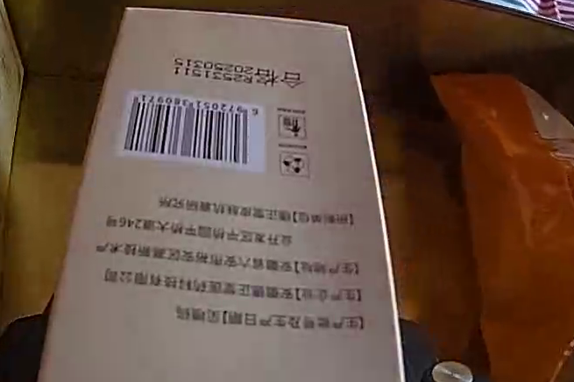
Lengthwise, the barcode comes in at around 1 inch.
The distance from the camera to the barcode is 4 inches.
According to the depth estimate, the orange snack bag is 4 inches from the camera.
